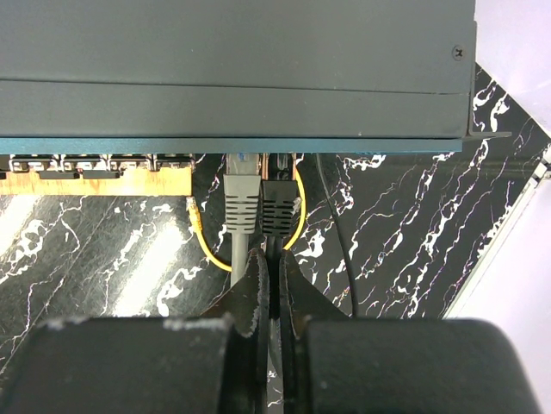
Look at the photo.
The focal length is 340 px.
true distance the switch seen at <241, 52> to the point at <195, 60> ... 1.5 cm
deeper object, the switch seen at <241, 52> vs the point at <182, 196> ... the point at <182, 196>
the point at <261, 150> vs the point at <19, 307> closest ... the point at <261, 150>
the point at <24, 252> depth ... 38.8 cm
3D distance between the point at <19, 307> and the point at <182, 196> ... 23.1 cm
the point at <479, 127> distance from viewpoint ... 51.0 cm
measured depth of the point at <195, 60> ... 10.4 cm
